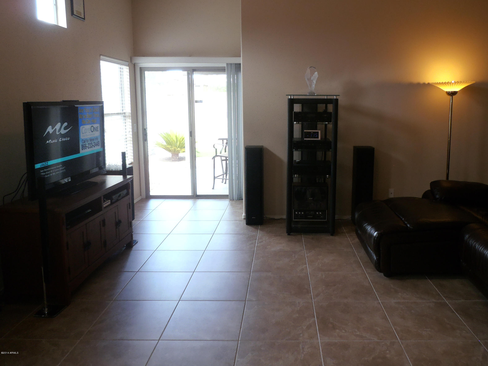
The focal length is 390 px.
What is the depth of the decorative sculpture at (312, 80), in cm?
438.6
